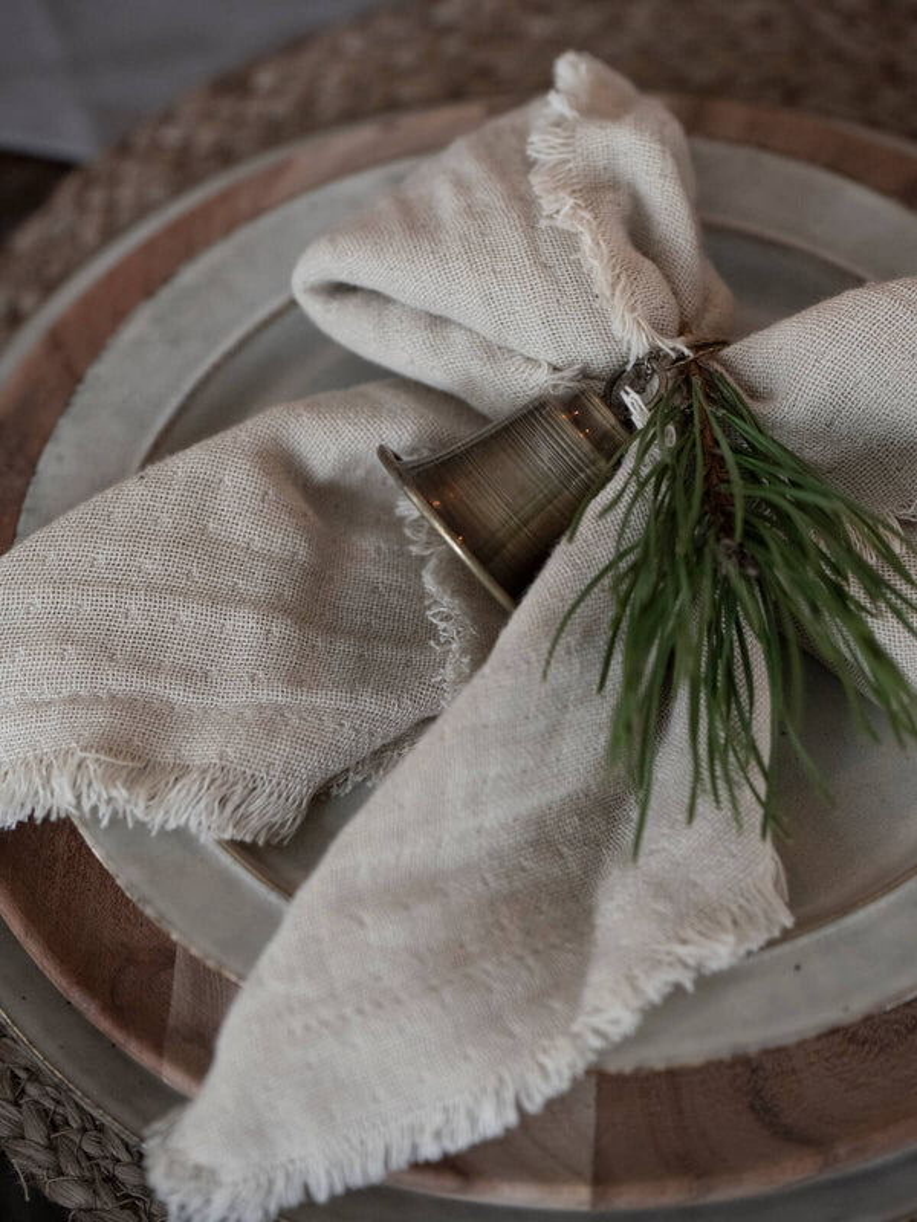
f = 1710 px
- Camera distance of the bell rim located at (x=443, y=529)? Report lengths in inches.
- 15.0 in
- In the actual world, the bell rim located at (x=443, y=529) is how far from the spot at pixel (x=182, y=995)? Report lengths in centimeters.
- 11.7 cm
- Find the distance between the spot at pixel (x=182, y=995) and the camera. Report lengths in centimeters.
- 37.2 cm
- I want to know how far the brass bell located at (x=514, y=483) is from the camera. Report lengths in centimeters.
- 38.6 cm
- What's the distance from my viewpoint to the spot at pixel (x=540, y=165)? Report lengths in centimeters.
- 41.2 cm
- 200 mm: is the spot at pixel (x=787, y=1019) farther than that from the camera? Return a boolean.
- true
